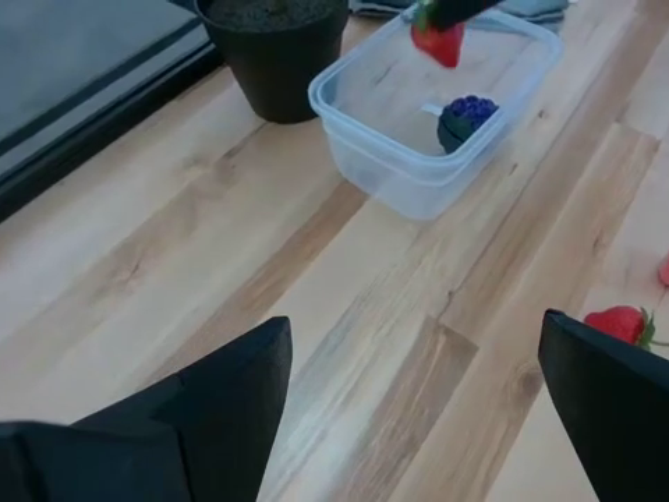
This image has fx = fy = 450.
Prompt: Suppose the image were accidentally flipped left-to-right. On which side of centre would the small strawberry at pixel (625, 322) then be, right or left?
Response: Left.

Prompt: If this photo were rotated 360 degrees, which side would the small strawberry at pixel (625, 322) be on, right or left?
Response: Right.

